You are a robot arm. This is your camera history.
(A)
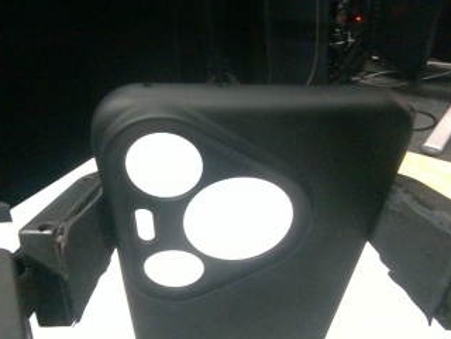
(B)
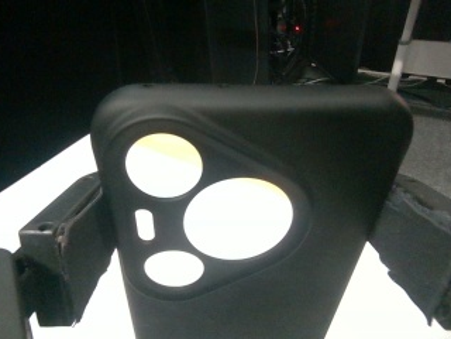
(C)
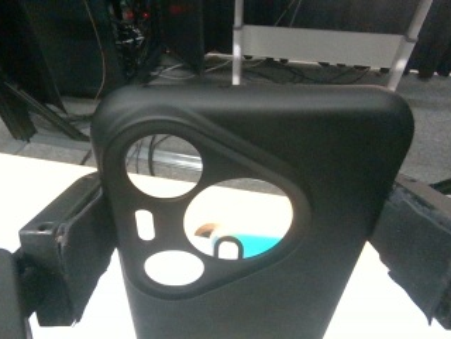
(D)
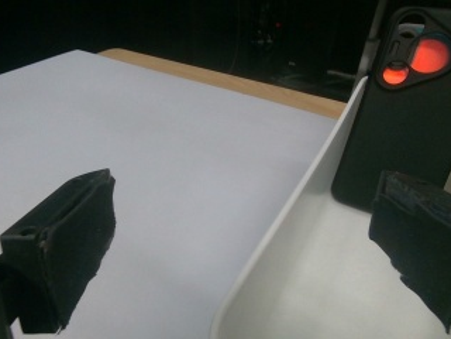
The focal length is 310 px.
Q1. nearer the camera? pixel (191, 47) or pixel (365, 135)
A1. Looking at pixel (191, 47) and pixel (365, 135), what sits nearer the lens is pixel (365, 135).

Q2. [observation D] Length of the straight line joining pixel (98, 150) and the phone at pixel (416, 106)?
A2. Between pixel (98, 150) and the phone at pixel (416, 106), the distance is 12.2 inches.

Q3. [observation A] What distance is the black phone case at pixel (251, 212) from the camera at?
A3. The camera sees the black phone case at pixel (251, 212) at a depth of 3.1 inches.

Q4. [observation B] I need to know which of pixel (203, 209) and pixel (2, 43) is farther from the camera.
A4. As for pixel (203, 209) and pixel (2, 43), the farther away is pixel (2, 43).

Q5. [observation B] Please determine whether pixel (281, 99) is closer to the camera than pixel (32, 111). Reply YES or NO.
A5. YES

